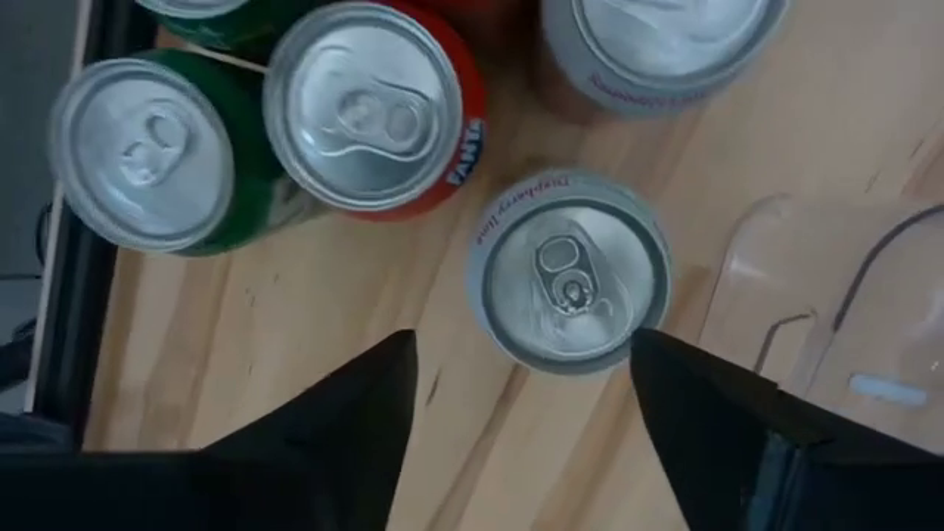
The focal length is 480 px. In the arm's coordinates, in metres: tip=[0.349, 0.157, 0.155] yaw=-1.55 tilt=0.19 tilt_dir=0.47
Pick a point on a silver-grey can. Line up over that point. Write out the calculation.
Silver-grey can: at (570, 273)
Going straight down, the gripper lands at: (519, 315)
Offset right in the image ≈ 0.014 m
Offset up in the image ≈ 0.013 m
Image right, in the arm's axes = (cos(yaw), sin(yaw)) = (cos(-1.55), sin(-1.55)) = (0.021, -1.000)
Image up, in the arm's axes = (-sin(yaw), cos(yaw)) = (1.000, 0.021)
Move = offset right * image right + offset up * image up = 0.014 * (0.021, -1.000) + 0.013 * (1.000, 0.021) = (0.013, -0.014) m
New position = tip + move = (0.349, 0.157) + (0.013, -0.014) = (0.362, 0.143) m
Length of the move = sqrt(0.013^2 + (-0.014)^2) = 0.019 m
Already lined up (within 0.02 m)? 0.019 < 0.02, so yes
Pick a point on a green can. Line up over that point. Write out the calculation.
Green can: at (148, 152)
Going straight down, the gripper lands at: (519, 315)
Offset right in the image ≈ -0.107 m
Offset up in the image ≈ 0.047 m
Image right, in the arm's axes = (cos(yaw), sin(yaw)) = (cos(-1.55), sin(-1.55)) = (0.021, -1.000)
Image up, in the arm's axes = (-sin(yaw), cos(yaw)) = (1.000, 0.021)
Move = offset right * image right + offset up * image up = -0.107 * (0.021, -1.000) + 0.047 * (1.000, 0.021) = (0.045, 0.108) m
New position = tip + move = (0.349, 0.157) + (0.045, 0.108) = (0.394, 0.265) m
Length of the move = sqrt(0.045^2 + 0.108^2) = 0.117 m
Already lined up (within 0.02 m)? 0.117 >= 0.02, so no
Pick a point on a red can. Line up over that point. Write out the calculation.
Red can: at (369, 108)
Going straight down, the gripper lands at: (519, 315)
Offset right in the image ≈ -0.041 m
Offset up in the image ≈ 0.059 m
Image right, in the arm's axes = (cos(yaw), sin(yaw)) = (cos(-1.55), sin(-1.55)) = (0.021, -1.000)
Image up, in the arm's axes = (-sin(yaw), cos(yaw)) = (1.000, 0.021)
Move = offset right * image right + offset up * image up = -0.041 * (0.021, -1.000) + 0.059 * (1.000, 0.021) = (0.058, 0.042) m
New position = tip + move = (0.349, 0.157) + (0.058, 0.042) = (0.407, 0.199) m
Length of the move = sqrt(0.058^2 + 0.042^2) = 0.072 m
Already lined up (within 0.02 m)? 0.072 >= 0.02, so no
